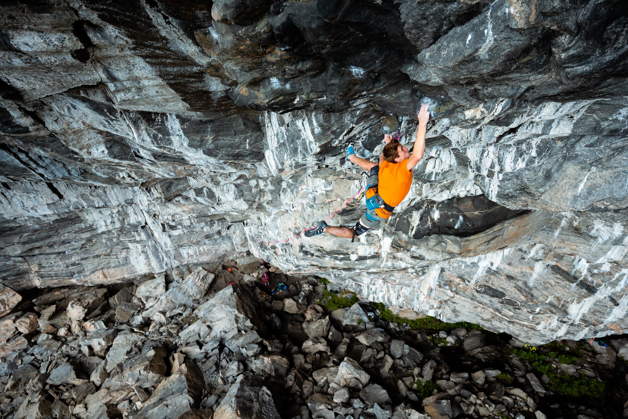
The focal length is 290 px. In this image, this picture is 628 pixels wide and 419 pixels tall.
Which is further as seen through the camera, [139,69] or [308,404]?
[308,404]

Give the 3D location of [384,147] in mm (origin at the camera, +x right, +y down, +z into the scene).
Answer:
(1132, -999, 4633)

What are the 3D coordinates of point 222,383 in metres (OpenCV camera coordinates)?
(-2.50, 4.75, 7.84)

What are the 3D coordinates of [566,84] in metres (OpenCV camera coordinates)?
(2.59, -1.28, 2.94)

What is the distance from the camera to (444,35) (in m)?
2.82

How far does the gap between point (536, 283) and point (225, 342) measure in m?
8.50

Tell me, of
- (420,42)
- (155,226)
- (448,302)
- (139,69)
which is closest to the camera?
(420,42)

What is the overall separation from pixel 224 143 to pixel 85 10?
9.51 ft

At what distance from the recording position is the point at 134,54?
3.45 metres

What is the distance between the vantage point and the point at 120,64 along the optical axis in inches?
143

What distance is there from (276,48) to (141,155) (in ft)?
14.6

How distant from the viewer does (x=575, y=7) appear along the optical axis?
2.15 m

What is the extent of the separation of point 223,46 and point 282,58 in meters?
0.63

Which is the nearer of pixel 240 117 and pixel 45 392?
pixel 240 117

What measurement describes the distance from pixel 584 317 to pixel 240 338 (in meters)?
8.75

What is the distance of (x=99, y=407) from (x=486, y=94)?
11.6m

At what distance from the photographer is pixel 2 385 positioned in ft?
30.5

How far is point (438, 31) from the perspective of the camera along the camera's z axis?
280cm

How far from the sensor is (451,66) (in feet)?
9.70

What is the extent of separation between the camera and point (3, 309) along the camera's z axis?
10016 mm

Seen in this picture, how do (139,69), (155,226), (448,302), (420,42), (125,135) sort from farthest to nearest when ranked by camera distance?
1. (155,226)
2. (448,302)
3. (125,135)
4. (139,69)
5. (420,42)

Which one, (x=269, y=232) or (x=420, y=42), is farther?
(x=269, y=232)

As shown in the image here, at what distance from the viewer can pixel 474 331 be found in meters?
9.32
